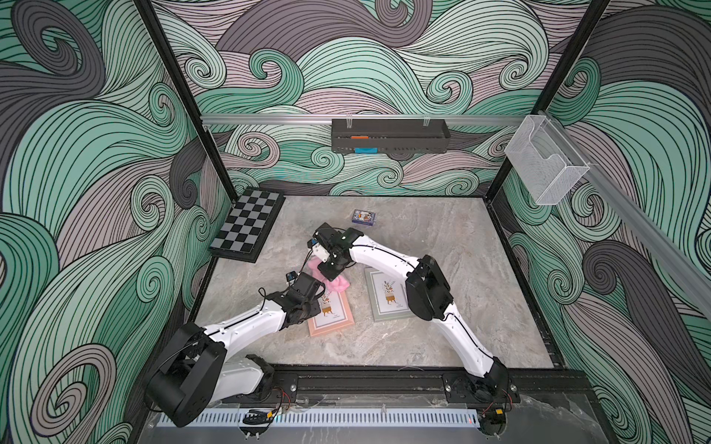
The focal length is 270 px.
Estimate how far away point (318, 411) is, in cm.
71.7
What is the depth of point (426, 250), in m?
1.049
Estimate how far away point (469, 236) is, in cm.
110.5
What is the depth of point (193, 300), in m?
0.967
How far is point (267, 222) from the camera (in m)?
1.097
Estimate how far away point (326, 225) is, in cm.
79.7
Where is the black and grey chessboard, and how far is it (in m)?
(242, 236), 1.046 m
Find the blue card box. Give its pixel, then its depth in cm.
(360, 217), 113.9 cm
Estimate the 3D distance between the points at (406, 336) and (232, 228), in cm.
75.8
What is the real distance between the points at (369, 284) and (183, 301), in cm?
63.4
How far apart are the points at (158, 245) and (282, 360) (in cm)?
49.9
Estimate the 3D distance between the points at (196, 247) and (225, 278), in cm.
15.5
